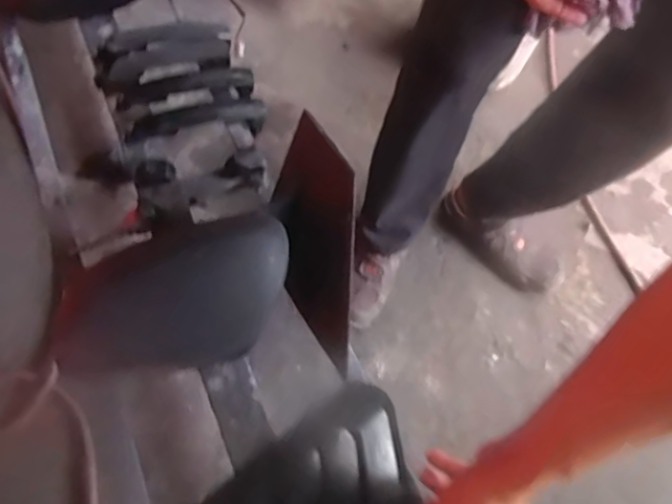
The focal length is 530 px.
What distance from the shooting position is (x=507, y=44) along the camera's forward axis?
0.591 meters

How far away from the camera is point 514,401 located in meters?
0.905

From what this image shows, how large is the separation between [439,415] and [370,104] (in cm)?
66.3

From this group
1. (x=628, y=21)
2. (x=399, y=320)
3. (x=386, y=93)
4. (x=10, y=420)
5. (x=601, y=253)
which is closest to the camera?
(x=628, y=21)

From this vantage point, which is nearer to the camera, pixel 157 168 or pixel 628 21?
pixel 628 21

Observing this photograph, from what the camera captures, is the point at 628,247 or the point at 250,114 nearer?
the point at 250,114

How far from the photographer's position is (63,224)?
62.3 centimetres

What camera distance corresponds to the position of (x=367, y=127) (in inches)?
45.31

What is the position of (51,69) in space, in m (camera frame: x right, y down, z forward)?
(-0.591, -0.379, 1.104)

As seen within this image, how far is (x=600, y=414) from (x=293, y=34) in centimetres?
109.2

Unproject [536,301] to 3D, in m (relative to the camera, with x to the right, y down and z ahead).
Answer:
(0.380, 0.093, 1.005)

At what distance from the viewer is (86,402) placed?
2.742 feet

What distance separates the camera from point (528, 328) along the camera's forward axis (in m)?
0.977

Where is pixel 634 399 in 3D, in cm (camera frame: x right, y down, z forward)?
(17.9, 8.9, 32.0)

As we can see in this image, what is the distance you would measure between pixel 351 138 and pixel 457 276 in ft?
1.225

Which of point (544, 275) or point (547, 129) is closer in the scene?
point (547, 129)

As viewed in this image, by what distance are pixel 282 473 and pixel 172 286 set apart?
213 millimetres

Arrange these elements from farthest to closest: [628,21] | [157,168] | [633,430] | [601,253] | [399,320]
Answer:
[601,253] → [399,320] → [157,168] → [628,21] → [633,430]

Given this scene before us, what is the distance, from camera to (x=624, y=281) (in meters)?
1.033

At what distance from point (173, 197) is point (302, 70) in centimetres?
62.8

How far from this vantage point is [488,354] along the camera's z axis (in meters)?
0.952

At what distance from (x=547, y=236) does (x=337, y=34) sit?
2.143ft

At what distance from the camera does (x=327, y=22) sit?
1.243 m
